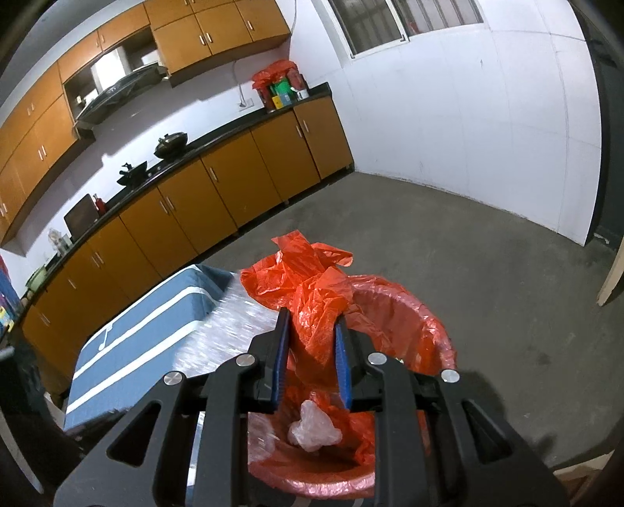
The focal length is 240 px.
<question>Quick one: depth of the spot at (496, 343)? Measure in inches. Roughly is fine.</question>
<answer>~22 in</answer>
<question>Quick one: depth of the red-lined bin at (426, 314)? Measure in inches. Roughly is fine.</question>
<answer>~10 in</answer>
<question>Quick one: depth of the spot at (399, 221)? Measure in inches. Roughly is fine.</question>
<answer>~51 in</answer>
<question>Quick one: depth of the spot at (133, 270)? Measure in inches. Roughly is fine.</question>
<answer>~60 in</answer>
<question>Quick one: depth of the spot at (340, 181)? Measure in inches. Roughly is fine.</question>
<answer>~81 in</answer>
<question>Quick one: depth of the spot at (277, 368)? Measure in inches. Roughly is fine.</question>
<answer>~3 in</answer>
